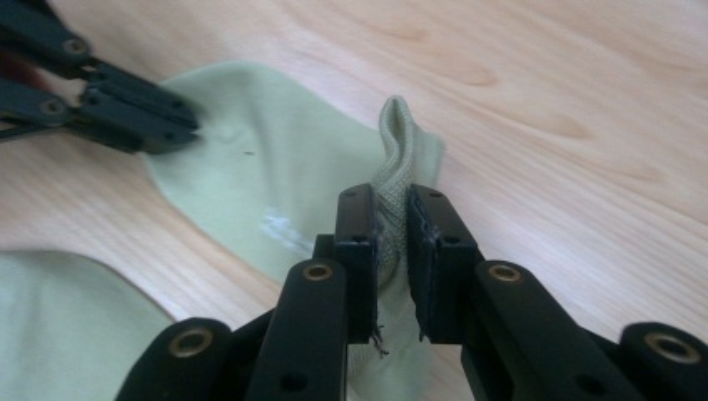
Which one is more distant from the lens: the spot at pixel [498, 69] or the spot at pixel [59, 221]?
The spot at pixel [498, 69]

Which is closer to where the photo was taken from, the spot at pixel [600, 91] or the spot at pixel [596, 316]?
The spot at pixel [596, 316]

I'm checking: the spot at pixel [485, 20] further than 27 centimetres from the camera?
No

